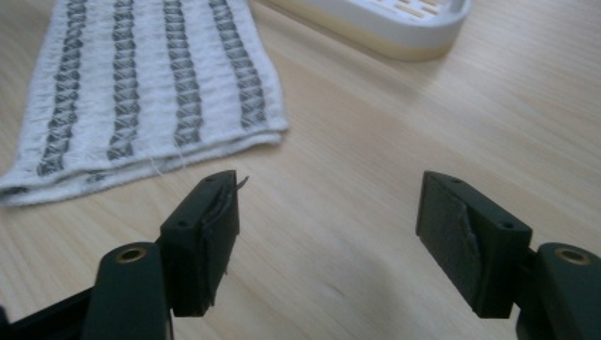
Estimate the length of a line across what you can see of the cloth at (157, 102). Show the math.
True span: about 15.2 cm
Endpoints: (26, 102), (282, 102)
Apparent span = 282 - 26 = 256 px
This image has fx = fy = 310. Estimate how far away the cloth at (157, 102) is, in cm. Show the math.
Distance from the camera = focal length * true span / apparent span = 310 * 15.2 / 256 = 18.4 cm
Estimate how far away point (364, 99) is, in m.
0.180
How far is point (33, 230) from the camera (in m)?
0.141
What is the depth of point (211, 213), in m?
0.076
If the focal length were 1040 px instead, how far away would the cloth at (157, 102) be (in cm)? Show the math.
Distance from the camera = focal length * true span / apparent span = 1040 * 15.2 / 256 = 61.8 cm
